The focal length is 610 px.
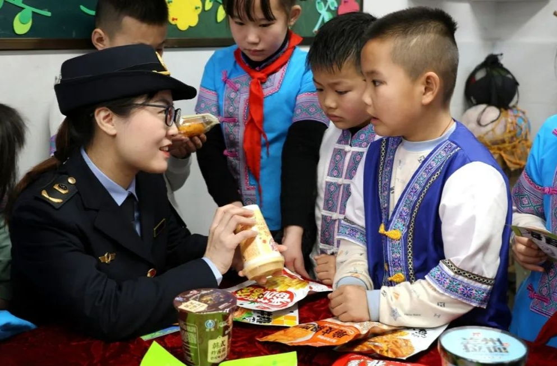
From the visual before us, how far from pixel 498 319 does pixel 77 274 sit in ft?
3.00

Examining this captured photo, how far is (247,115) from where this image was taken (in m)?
2.04

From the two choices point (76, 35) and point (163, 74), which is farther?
point (76, 35)

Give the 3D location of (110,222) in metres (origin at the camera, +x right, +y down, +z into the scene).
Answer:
(-0.38, 0.09, 1.39)

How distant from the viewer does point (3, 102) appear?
7.13 ft

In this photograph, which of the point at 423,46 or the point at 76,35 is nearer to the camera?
the point at 423,46

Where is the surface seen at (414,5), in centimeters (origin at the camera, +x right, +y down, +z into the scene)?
(78, -102, 347)

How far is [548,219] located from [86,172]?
1.14 meters

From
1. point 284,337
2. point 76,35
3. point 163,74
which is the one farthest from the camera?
point 76,35

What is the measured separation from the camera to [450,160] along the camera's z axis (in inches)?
51.8

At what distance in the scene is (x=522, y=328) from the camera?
1.57m

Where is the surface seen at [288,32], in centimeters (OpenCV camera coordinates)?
(3, -52, 209)

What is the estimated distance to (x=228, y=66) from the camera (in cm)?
212

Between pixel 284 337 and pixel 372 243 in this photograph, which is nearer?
pixel 284 337

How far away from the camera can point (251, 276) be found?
4.41ft

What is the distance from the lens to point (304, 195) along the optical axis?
1.83 meters

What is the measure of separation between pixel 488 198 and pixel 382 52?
402 millimetres

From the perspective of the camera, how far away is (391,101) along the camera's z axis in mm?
1360

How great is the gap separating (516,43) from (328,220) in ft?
8.83

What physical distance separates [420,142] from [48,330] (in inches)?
36.4

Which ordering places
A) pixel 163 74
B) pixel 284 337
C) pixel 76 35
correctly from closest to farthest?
pixel 284 337
pixel 163 74
pixel 76 35

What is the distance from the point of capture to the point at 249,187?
2.13 m

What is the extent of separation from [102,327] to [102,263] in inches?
7.2
